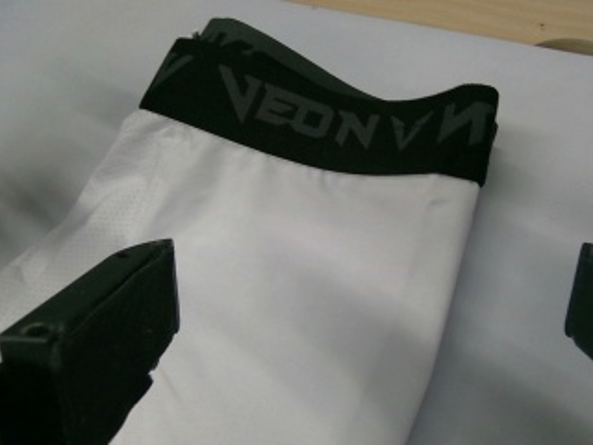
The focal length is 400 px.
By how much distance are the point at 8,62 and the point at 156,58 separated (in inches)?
6.54

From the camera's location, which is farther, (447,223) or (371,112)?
(371,112)

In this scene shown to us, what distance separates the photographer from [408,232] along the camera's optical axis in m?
0.14

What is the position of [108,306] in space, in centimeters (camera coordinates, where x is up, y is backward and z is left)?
(-1.3, -6.7, 3.0)

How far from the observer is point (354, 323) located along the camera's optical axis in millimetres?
139

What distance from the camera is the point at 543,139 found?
0.500 feet

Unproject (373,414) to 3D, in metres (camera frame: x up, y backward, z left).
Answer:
(-0.059, -0.122, -0.024)

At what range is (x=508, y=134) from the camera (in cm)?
15.9

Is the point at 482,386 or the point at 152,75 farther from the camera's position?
the point at 152,75

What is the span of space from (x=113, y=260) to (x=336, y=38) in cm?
20.0

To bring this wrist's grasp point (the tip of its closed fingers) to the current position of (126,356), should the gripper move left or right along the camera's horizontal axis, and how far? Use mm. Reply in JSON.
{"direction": "left", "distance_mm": 48}

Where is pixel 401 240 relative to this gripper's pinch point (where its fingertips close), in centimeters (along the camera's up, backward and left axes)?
(0.0, -2.7, -1.8)

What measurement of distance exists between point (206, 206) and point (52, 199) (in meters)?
0.11

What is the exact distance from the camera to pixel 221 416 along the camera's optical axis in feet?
0.45

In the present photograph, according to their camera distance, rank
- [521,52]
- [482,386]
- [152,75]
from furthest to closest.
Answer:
[152,75] > [521,52] > [482,386]

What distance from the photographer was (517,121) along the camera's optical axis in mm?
161

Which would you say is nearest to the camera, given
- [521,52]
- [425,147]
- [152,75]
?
[425,147]

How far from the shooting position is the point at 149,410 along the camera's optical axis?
14.8cm

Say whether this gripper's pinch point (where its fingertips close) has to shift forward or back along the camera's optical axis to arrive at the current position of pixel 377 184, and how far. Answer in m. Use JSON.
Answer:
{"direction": "forward", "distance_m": 0.034}

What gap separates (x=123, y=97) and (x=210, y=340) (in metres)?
0.19

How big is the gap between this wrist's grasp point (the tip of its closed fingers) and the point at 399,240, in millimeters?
33

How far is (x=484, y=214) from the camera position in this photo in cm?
14.4

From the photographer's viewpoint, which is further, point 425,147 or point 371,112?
point 371,112

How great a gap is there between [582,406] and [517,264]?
4.6cm

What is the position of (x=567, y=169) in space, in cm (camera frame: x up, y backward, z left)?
(2.0, -14.2, -10.2)

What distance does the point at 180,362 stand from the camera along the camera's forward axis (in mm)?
154
